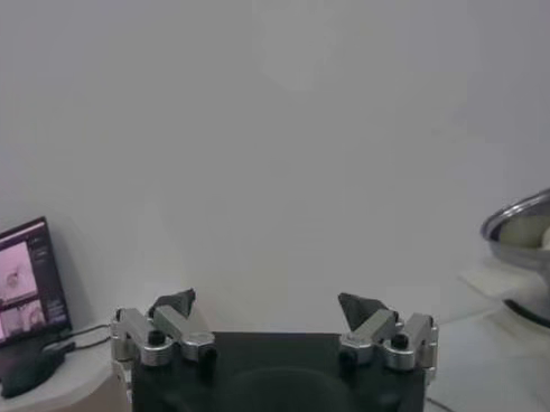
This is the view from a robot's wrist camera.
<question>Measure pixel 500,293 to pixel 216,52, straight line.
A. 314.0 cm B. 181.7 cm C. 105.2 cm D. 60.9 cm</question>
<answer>D. 60.9 cm</answer>
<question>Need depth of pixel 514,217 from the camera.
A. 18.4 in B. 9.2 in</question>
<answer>A. 18.4 in</answer>
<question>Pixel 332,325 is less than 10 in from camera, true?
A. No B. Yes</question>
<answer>A. No</answer>
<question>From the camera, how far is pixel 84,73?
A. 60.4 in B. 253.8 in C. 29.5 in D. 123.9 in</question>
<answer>C. 29.5 in</answer>
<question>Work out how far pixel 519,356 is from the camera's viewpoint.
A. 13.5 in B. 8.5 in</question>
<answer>A. 13.5 in</answer>
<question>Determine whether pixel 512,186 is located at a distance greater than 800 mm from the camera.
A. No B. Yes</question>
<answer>A. No</answer>
